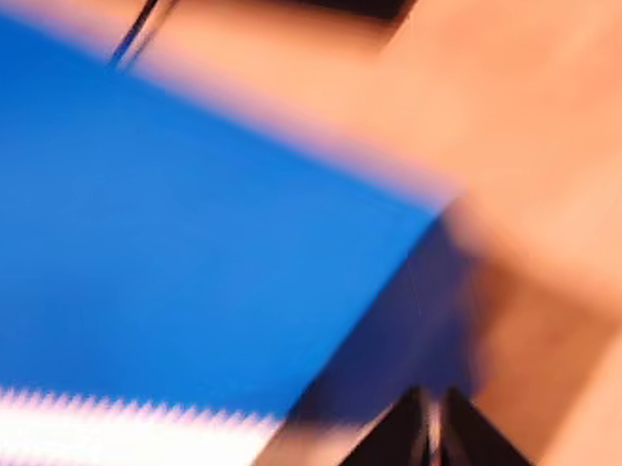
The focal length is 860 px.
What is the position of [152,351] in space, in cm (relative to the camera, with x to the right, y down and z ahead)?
(-3.8, 2.9, 21.6)

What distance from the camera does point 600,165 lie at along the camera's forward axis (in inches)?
13.50

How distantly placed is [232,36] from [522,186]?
7.04 inches

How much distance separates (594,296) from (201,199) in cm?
15.7

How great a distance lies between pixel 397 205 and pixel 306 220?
0.024 meters

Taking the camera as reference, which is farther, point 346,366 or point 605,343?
point 605,343

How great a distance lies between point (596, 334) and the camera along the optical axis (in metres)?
0.304

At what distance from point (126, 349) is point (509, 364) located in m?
0.148

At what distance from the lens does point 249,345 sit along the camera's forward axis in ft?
0.683

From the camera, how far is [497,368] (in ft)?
1.010

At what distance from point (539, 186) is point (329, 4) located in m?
0.157

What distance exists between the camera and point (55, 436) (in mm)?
211

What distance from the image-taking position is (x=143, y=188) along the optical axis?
0.247m

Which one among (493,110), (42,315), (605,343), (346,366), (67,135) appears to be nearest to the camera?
(346,366)

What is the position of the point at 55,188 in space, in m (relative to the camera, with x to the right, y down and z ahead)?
(-0.071, -0.013, 0.256)

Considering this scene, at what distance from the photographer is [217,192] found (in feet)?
0.780

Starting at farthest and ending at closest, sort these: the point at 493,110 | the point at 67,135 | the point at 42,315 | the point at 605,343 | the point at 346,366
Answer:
the point at 493,110, the point at 605,343, the point at 67,135, the point at 42,315, the point at 346,366

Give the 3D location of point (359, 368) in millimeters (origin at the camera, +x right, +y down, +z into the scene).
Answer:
(12, 34, 215)

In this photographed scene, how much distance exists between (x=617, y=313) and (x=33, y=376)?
0.197 m

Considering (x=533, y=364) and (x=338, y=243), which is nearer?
(x=338, y=243)

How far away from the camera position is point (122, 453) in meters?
0.203

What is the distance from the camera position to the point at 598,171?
0.341 m
